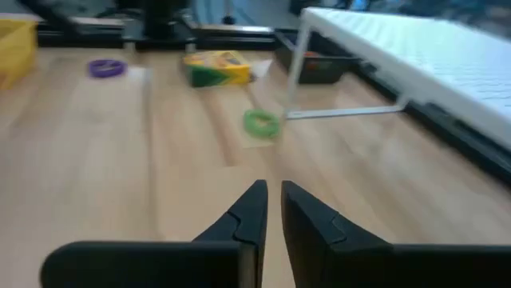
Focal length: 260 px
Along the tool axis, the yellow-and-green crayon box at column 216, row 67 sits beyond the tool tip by 12.3 inches.
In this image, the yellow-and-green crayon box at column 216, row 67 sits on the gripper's left.
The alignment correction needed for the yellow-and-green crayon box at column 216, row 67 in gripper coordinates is 2.6 inches left and 1.1 inches up.
